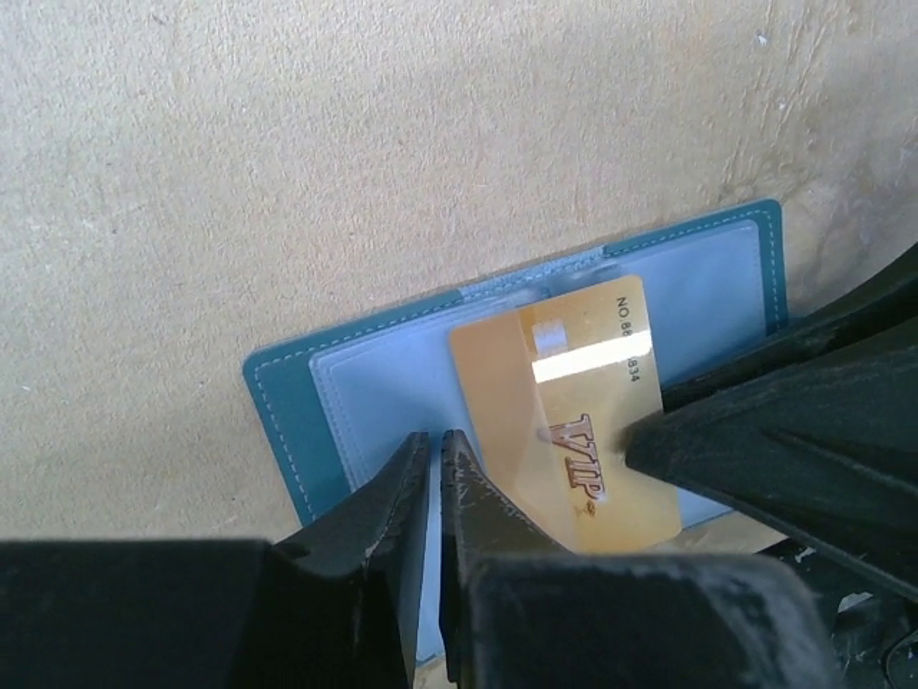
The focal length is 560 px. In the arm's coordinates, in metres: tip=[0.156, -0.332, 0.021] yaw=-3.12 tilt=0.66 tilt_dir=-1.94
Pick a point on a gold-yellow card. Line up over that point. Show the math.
Gold-yellow card: pixel (555, 372)
Where the gripper would land: (427, 430)
Gap right in the picture ~ 0.033 m
Gap up in the picture ~ 0.017 m
Picture right, in the arm's axes = (cos(yaw), sin(yaw)) = (cos(-3.12), sin(-3.12)) = (-1.000, -0.022)
Picture up, in the arm's axes = (-sin(yaw), cos(yaw)) = (0.022, -1.000)
Move = gap right * picture right + gap up * picture up = 0.033 * (-1.000, -0.022) + 0.017 * (0.022, -1.000) = (-0.033, -0.018) m
Target = tip + move = (0.156, -0.332) + (-0.033, -0.018) = (0.123, -0.350) m
Distance to move = sqrt((-0.033)**2 + (-0.018)**2) = 0.038 m
Lined up to begin with (within 0.02 m)? 0.038 >= 0.02, so no
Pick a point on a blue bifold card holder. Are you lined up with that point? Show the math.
Blue bifold card holder: pixel (342, 391)
Where the gripper would land: (427, 430)
Gap right in the picture ~ -0.024 m
Gap up in the picture ~ 0.015 m
Picture right, in the arm's axes = (cos(yaw), sin(yaw)) = (cos(-3.12), sin(-3.12)) = (-1.000, -0.022)
Picture up, in the arm's axes = (-sin(yaw), cos(yaw)) = (0.022, -1.000)
Move = gap right * picture right + gap up * picture up = -0.024 * (-1.000, -0.022) + 0.015 * (0.022, -1.000) = (0.024, -0.014) m
Target = tip + move = (0.156, -0.332) + (0.024, -0.014) = (0.180, -0.346) m
Distance to move = sqrt(0.024**2 + (-0.014)**2) = 0.028 m
Lined up (within 0.02 m)? 0.028 >= 0.02, so no
